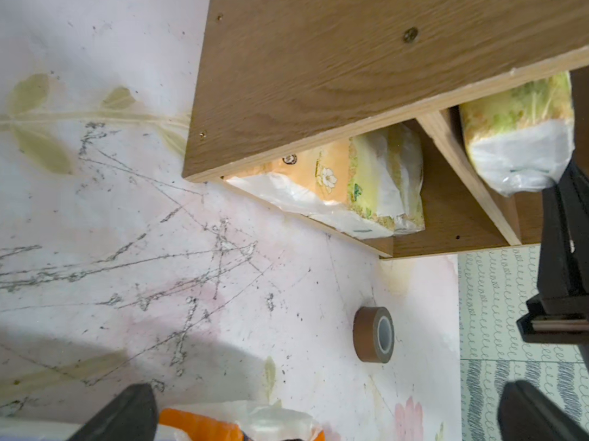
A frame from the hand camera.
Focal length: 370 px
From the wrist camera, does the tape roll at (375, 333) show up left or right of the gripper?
right

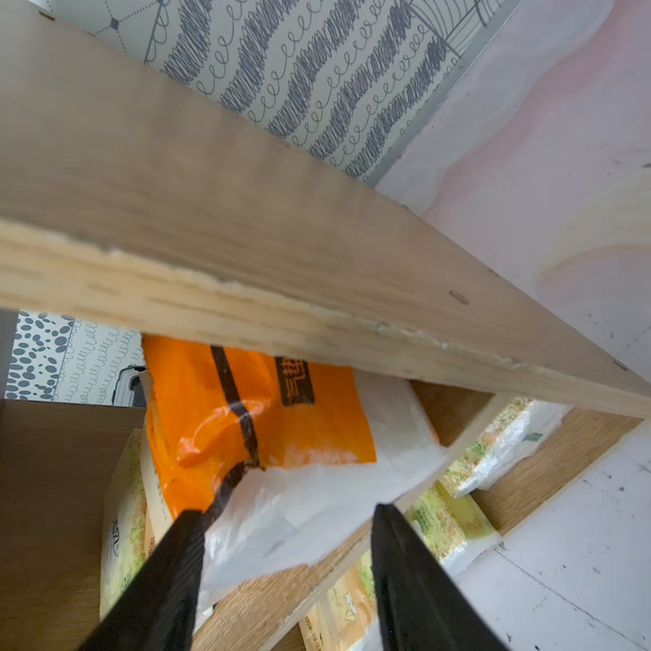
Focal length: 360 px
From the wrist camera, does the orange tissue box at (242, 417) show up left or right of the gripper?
left

